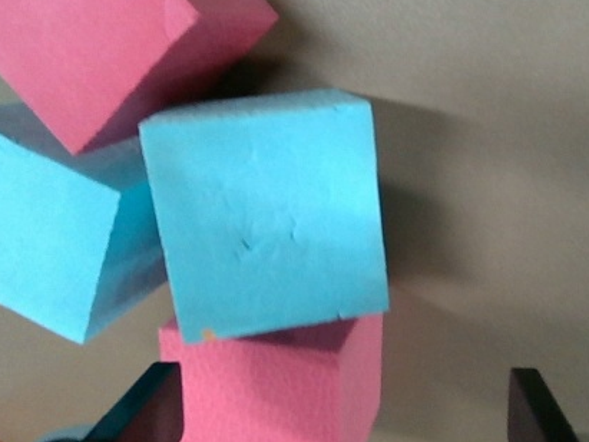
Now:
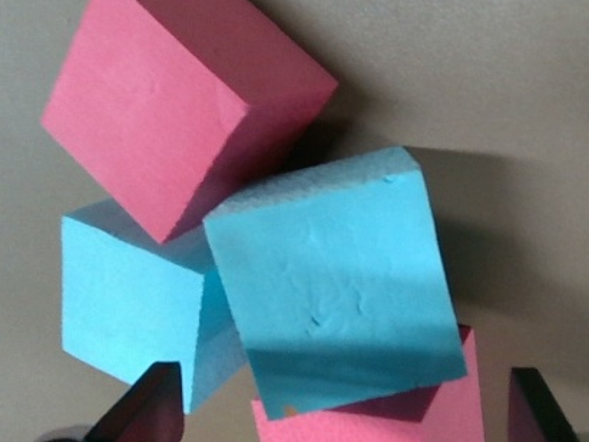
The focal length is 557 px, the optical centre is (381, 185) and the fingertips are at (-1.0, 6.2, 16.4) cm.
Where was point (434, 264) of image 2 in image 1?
[372, 199]
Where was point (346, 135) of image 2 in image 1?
[278, 72]
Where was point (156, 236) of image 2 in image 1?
[70, 145]
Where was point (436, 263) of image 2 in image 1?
[373, 198]
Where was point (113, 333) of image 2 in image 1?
out of view
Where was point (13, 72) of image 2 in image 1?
out of view
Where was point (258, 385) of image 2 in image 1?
[178, 306]
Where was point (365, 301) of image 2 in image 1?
[299, 229]
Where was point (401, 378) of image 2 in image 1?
[325, 308]
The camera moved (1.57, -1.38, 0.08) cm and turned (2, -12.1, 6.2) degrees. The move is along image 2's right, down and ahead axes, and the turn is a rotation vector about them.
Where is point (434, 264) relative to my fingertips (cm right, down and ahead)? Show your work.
Same point in image 1: (372, 199)
Lens distortion: small
With the camera's turn undone = (372, 199) rotated by (-2, 12.1, -6.2) degrees = (494, 213)
Disparity in x = 494 − 434 = 60 px
Pixels from centre = 494 − 381 = 113 px
Depth = (focal length × move right − pixels from centre × move ahead) ÷ disparity = (557 × 1.57 − 113 × 0.08) ÷ 60 = (874.49 − 9.04) ÷ 60 = 865.45 ÷ 60 = 14.4 cm
Right of the camera = (x − centre x) × depth ÷ focal length = (434 − 381) × 14.4 ÷ 557 = 1.4 cm
Down from the camera = (y − centre y) × depth ÷ focal length = (264 − 185) × 14.4 ÷ 557 = 2.0 cm
Offset = (right, down, depth) − fingertips = (1.4, 2.0, 14.4) − (-1.0, 6.2, 16.4) = (2.4, -4.2, -2.0) cm
Would closing now pinch that exact spot? no
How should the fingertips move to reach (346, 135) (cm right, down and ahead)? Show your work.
Same point in image 1: (278, 72)
Lens distortion: small
With the camera's turn undone = (278, 72) rotated by (-2, 12.1, -6.2) degrees = (387, 99)
Disparity in x = 387 − 346 = 41 px
Pixels from centre = 387 − 381 = 6 px
Depth = (focal length × move right − pixels from centre × move ahead) ÷ disparity = (557 × 1.57 − 6 × 0.08) ÷ 41 = (874.49 − 0.48) ÷ 41 = 874.01 ÷ 41 = 21.3 cm
Right of the camera = (x − centre x) × depth ÷ focal length = (346 − 381) × 21.3 ÷ 557 = -1.3 cm
Down from the camera = (y − centre y) × depth ÷ focal length = (135 − 185) × 21.3 ÷ 557 = -1.9 cm
Offset = (right, down, depth) − fingertips = (-1.3, -1.9, 21.3) − (-1.0, 6.2, 16.4) = (-0.3, -8.1, 4.9) cm
Would closing now pinch that exact spot? no
